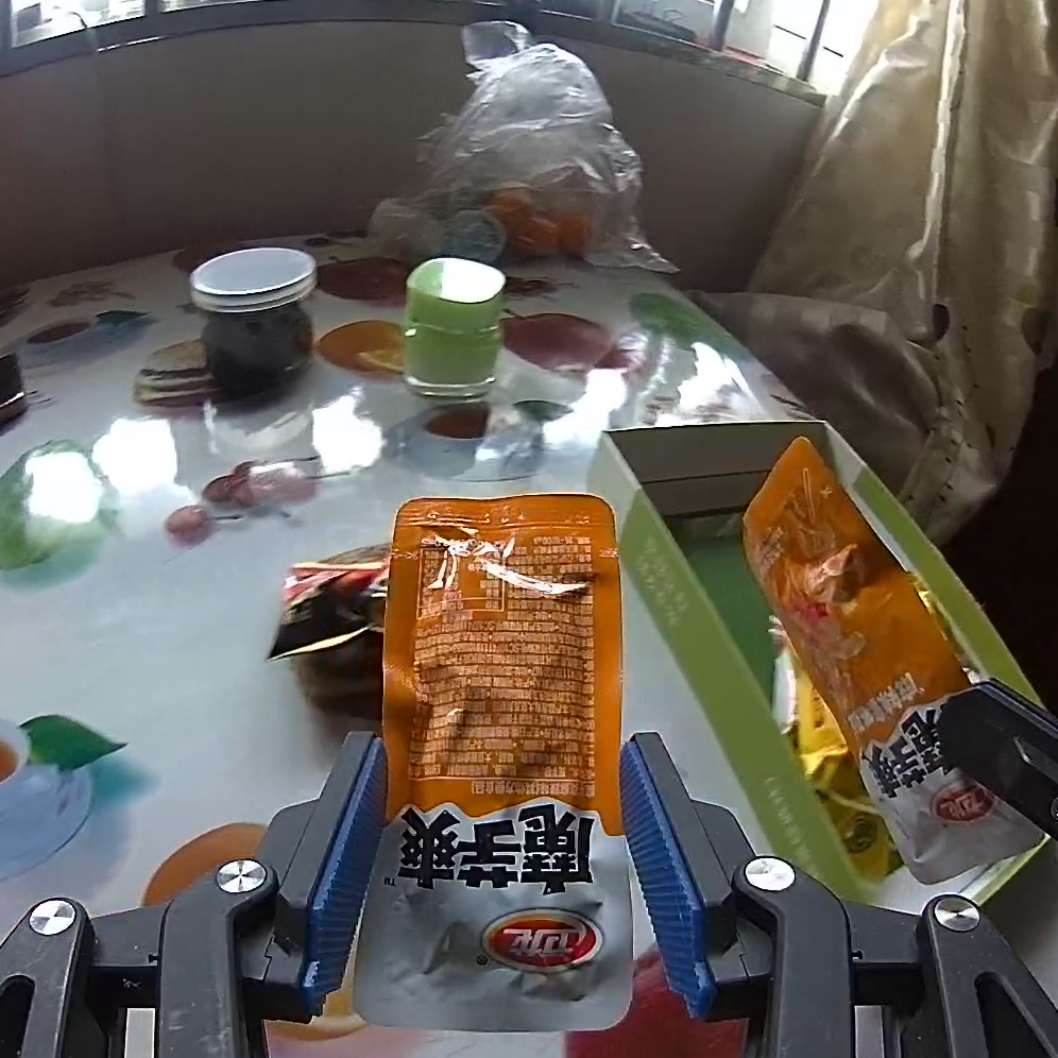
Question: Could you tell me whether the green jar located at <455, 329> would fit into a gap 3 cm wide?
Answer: No.

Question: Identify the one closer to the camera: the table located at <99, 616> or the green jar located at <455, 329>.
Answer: The table.

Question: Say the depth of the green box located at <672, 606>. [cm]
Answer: 24.7 cm.

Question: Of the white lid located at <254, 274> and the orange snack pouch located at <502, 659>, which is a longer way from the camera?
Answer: The white lid.

